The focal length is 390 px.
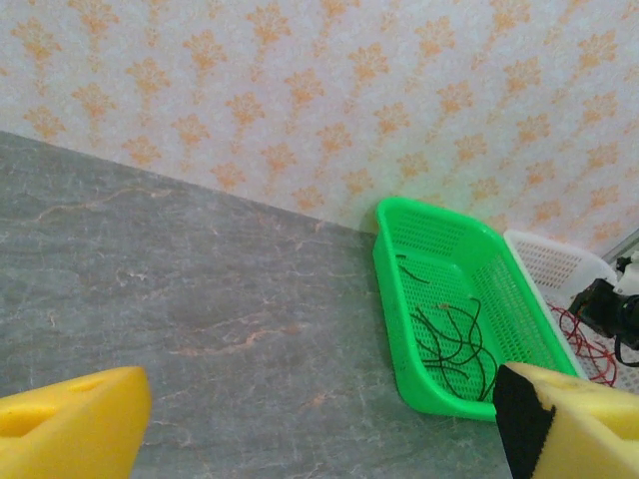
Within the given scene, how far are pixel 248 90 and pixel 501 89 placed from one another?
0.37 meters

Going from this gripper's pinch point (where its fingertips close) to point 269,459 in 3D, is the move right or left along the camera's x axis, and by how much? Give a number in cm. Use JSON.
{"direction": "left", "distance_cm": 4.9}

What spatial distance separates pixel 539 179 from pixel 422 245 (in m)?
0.23

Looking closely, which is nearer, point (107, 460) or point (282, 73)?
point (107, 460)

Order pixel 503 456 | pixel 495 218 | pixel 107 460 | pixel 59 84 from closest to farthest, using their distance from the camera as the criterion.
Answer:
pixel 107 460, pixel 503 456, pixel 59 84, pixel 495 218

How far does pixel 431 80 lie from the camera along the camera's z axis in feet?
1.84

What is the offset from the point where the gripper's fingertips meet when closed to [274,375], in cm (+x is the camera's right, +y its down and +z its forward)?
(-5.1, 13.1, 38.7)

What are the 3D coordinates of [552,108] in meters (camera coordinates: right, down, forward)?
(0.359, -0.200, 0.588)

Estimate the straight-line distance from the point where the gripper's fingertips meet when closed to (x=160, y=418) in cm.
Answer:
38.0

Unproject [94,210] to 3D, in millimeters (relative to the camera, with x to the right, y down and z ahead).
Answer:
(-316, -44, 560)

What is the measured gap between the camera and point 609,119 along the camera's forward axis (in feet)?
1.97

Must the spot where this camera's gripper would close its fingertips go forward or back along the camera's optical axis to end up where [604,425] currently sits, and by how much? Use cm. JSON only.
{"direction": "back", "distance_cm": 2.6}

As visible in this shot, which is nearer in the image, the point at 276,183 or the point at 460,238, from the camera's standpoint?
the point at 276,183

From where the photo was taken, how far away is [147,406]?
96 millimetres

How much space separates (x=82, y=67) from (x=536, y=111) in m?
0.67

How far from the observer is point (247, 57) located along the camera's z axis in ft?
1.76

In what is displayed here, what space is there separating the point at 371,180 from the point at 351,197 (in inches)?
1.87

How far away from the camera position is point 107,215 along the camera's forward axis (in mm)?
561

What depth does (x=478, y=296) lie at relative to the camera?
0.71 m

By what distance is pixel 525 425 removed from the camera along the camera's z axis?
0.261 feet

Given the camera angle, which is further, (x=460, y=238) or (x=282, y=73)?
(x=460, y=238)

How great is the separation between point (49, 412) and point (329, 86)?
1.837 ft

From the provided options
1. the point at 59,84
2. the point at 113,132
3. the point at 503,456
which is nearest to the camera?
the point at 503,456

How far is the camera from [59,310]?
17.46 inches

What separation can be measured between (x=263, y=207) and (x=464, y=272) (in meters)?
0.40

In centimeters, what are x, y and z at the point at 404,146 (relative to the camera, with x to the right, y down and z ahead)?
(14.5, -15.2, 63.3)

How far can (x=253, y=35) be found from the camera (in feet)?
1.70
